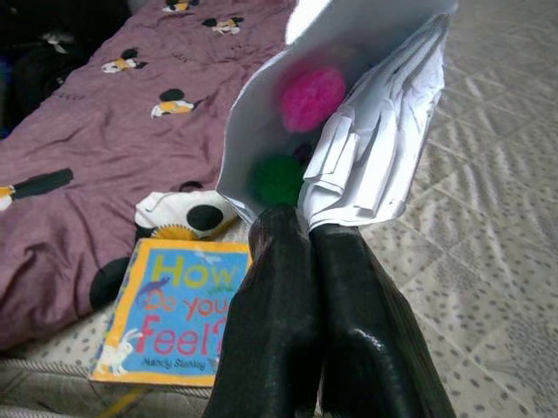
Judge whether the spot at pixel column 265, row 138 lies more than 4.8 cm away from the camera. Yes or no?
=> yes
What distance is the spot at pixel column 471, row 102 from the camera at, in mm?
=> The depth is 730 mm.
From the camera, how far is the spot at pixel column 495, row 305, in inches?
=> That's 16.3 in.
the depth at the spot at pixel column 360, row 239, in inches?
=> 3.2 in, roughly.
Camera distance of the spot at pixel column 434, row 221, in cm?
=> Somewhere near 51.2 cm.
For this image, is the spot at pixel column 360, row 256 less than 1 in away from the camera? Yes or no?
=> no
